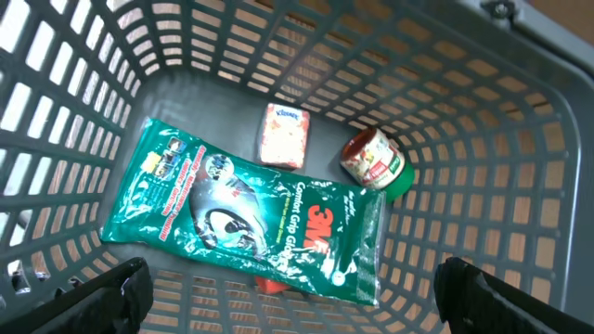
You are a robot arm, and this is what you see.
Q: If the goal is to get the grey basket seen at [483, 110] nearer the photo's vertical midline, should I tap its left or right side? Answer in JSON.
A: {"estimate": "right"}
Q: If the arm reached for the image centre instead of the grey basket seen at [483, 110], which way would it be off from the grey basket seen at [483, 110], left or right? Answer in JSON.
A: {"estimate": "left"}
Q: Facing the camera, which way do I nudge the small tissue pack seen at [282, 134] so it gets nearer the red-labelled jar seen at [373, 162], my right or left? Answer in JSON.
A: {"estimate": "left"}
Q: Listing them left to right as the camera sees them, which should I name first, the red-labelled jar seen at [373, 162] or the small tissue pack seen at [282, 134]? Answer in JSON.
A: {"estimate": "the small tissue pack"}
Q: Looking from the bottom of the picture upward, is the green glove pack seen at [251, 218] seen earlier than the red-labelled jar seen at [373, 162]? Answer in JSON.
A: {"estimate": "yes"}
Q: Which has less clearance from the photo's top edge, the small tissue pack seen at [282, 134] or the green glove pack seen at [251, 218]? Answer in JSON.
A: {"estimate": "the small tissue pack"}
